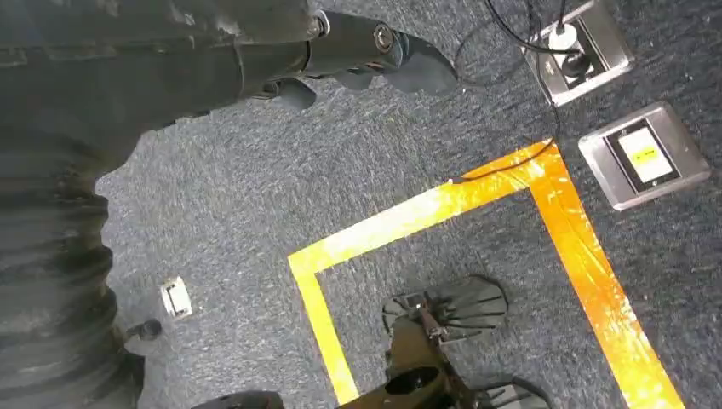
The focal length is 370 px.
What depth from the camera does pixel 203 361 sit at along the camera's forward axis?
1.018 m

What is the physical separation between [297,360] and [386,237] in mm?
374

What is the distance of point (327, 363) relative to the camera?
805mm

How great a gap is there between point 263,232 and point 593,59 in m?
0.728

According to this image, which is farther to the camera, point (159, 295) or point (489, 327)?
point (159, 295)

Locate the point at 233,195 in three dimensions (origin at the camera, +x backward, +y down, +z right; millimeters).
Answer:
(-943, -27, -322)

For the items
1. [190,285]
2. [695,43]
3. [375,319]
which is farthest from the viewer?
[190,285]

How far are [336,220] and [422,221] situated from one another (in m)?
0.192

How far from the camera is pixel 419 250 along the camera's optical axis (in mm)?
686

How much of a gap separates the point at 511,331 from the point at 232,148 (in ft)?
2.477

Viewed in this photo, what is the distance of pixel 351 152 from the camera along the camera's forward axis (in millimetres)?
761

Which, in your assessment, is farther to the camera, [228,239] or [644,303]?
[228,239]

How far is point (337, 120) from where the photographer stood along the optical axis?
779mm

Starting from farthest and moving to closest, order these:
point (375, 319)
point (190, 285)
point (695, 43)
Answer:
point (190, 285)
point (375, 319)
point (695, 43)

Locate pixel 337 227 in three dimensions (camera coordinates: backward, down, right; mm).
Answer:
(-780, 44, -47)

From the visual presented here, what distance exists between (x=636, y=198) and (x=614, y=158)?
2.45 inches

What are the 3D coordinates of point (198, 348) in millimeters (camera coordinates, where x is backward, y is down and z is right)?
(-1026, 396, -450)

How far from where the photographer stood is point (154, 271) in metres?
1.124

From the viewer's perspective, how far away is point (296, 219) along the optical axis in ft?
2.747

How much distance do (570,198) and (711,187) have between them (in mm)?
161

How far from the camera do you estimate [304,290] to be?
0.829 m

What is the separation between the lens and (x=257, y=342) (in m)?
0.909

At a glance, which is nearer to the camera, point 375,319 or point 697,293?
point 697,293
